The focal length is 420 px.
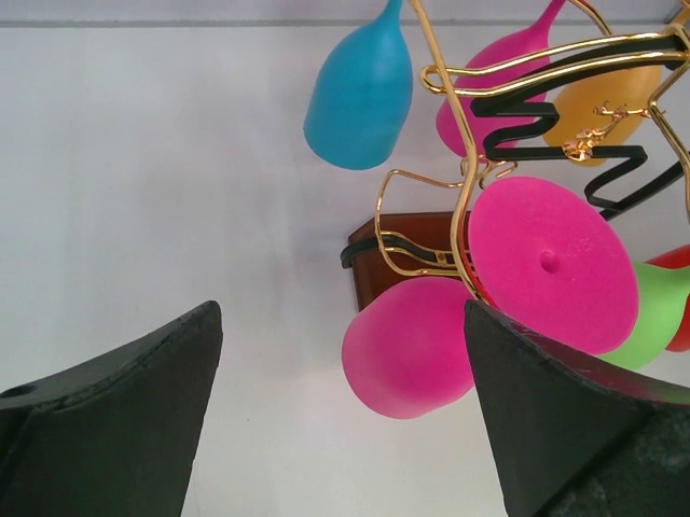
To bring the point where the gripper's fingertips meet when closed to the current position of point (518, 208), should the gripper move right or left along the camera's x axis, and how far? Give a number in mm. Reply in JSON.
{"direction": "right", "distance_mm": 67}

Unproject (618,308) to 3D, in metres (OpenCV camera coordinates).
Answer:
(0.097, 0.018, 0.150)

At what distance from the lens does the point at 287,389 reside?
1.258 ft

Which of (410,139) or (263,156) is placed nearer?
(263,156)

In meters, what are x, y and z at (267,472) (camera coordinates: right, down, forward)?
(-0.068, 0.180, 0.351)

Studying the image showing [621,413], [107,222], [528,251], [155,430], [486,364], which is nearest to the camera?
[621,413]

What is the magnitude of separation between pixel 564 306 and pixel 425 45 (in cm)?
59.9

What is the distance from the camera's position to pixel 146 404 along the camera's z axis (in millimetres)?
93

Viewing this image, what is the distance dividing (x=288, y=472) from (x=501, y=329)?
0.303 meters

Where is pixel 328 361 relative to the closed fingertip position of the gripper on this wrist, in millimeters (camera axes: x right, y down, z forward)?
(-17, 79, 251)

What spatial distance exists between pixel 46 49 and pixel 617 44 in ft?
2.020

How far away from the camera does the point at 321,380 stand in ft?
1.284

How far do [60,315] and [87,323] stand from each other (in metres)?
0.026

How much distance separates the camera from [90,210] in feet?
1.408

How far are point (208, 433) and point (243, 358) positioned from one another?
0.069 m

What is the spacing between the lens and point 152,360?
9.6 centimetres

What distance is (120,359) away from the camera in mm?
93

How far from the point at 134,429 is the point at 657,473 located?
0.094 meters

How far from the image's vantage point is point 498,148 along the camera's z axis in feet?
0.898

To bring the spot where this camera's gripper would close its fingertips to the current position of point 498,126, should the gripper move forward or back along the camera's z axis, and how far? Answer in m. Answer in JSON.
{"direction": "forward", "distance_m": 0.118}

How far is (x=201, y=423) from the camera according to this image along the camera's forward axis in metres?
0.128

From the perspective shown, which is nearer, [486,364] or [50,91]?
[486,364]

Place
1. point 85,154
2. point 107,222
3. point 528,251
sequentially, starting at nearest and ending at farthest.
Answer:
1. point 528,251
2. point 107,222
3. point 85,154

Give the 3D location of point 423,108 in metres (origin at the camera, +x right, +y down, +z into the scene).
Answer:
(0.102, -0.206, 0.571)

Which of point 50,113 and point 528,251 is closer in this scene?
point 528,251

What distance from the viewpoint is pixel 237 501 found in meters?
0.339

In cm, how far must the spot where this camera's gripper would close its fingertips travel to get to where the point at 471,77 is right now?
14.5
